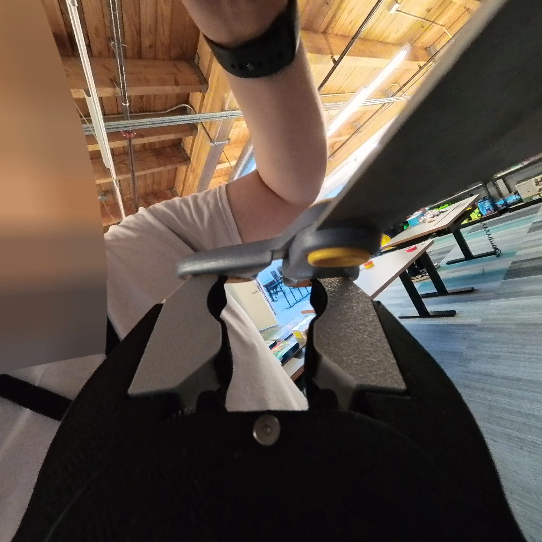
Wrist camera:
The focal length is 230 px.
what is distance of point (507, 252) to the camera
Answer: 2814 mm.
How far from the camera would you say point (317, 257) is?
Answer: 69 mm.
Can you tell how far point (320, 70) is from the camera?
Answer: 3362 mm.
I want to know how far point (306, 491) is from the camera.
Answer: 42 mm.
